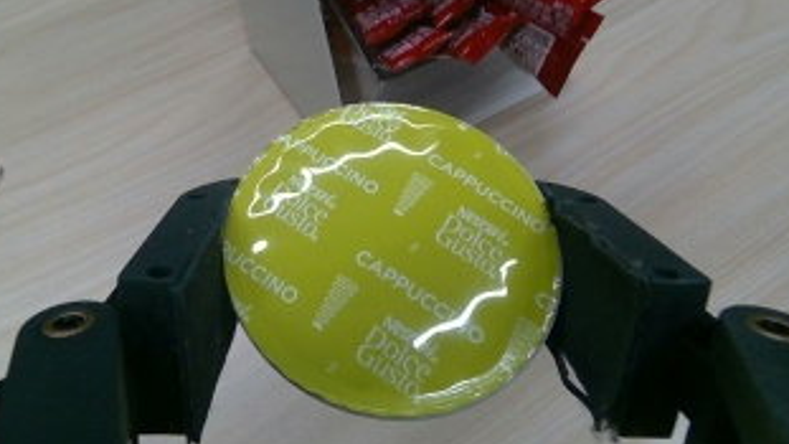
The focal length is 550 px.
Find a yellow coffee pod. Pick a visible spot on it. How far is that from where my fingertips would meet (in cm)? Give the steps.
Where the fingertips would meet: pixel (390, 227), depth ~ 11.2 cm
Yellow coffee pod: pixel (394, 252), depth ~ 8.2 cm
Forward = object depth - fingertip depth = 8.2 - 11.2 = -3.0 cm
Right of the fingertips ~ -0.2 cm
Down from the fingertips ~ 0.2 cm
Distance = sqrt(forward**2 + right**2 + down**2) = sqrt((-3.0)**2 + (-0.2)**2 + 0.2**2) = 3.0 cm
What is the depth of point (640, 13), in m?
0.325
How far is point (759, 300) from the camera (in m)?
0.220
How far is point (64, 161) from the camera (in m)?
0.294
